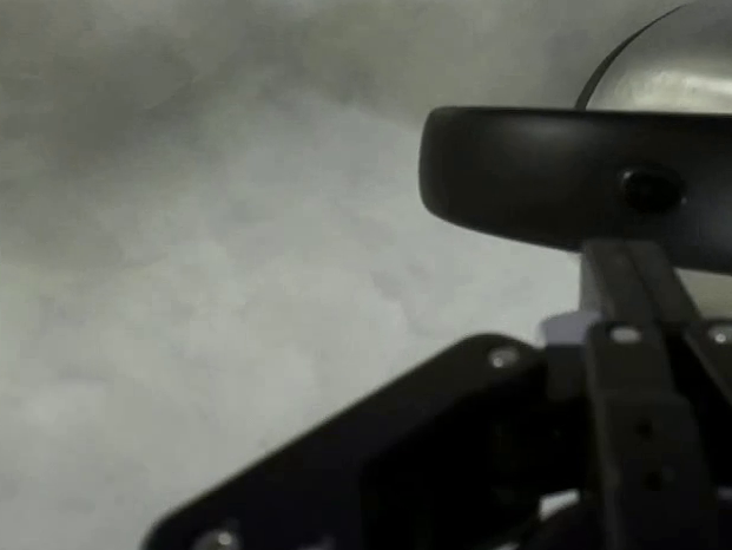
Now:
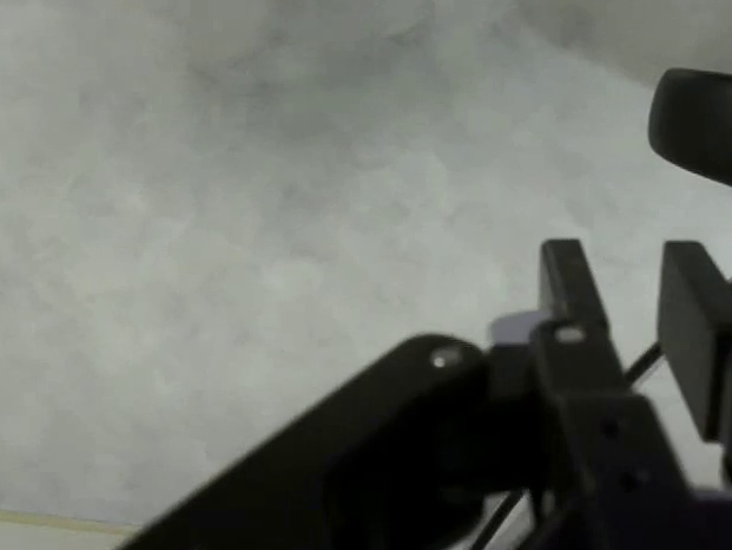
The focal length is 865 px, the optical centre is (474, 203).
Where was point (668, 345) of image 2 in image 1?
moved
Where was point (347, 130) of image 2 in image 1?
[107, 225]
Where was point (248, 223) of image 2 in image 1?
[0, 351]
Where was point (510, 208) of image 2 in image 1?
[310, 289]
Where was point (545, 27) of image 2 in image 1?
[321, 83]
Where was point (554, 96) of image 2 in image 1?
[342, 158]
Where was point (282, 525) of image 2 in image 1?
on the gripper
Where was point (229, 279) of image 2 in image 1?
out of view
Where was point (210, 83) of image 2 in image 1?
out of view
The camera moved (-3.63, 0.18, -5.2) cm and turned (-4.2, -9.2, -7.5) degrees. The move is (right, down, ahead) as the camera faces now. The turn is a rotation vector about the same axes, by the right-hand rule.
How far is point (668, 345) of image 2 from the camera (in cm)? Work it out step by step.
Same point in image 1: it moved, so can't triangulate
Depth by eye ≈ 17.2 cm
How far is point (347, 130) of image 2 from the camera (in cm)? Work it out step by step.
Same point in image 1: (107, 225)
Lens distortion: small
Without the rotation = (107, 225) rotated by (4.2, 9.2, 7.5) degrees = (265, 125)
Shift in x = 265 − 347 = -82 px
Pixels from centre = 265 − 474 = -209 px
Depth = (focal length × move right − pixels from centre × move ahead) ÷ shift = (865 × (-3.63) − (-209) × (-5.2)) ÷ (-82) = (-3139.95 − 1086.8) ÷ (-82) = -4226.75 ÷ (-82) = 51.5 cm
